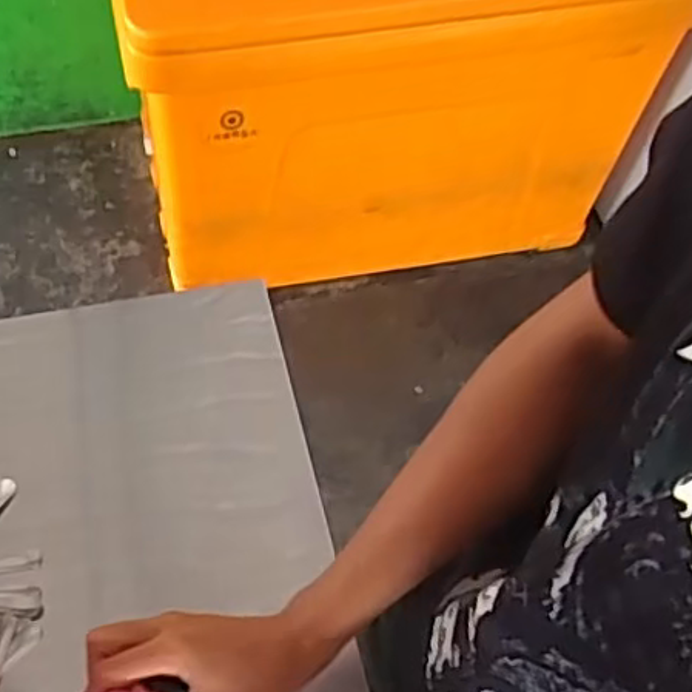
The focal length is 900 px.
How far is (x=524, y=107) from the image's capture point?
5.521 feet

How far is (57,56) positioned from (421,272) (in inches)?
37.27

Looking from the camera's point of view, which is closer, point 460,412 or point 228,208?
point 460,412

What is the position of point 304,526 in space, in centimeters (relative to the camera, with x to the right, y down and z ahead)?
(-4.3, 17.6, 87.1)

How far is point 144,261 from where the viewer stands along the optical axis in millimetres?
1982

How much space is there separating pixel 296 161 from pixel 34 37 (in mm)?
768

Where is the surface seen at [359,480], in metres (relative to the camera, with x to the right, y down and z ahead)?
(0.020, 0.251, 1.682)

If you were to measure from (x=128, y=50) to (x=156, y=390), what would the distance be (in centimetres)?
70.0

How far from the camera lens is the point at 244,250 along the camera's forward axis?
177.8 cm

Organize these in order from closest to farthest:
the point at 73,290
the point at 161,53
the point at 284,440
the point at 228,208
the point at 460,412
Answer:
the point at 460,412 → the point at 284,440 → the point at 161,53 → the point at 228,208 → the point at 73,290

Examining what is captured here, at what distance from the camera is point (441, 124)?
166.1 centimetres

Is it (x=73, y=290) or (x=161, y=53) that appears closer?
(x=161, y=53)

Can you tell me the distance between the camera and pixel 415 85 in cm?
154.9

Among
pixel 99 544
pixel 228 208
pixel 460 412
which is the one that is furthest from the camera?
pixel 228 208

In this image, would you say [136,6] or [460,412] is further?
[136,6]

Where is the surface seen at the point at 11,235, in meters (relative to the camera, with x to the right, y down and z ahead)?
(-0.761, -0.253, 1.976)

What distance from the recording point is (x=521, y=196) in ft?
6.269

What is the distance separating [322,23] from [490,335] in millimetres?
810

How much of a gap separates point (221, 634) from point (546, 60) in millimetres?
1303

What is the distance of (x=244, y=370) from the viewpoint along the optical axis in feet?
3.005

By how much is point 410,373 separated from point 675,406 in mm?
1478

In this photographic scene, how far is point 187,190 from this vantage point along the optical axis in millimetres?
1611

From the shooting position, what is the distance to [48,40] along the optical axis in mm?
1966
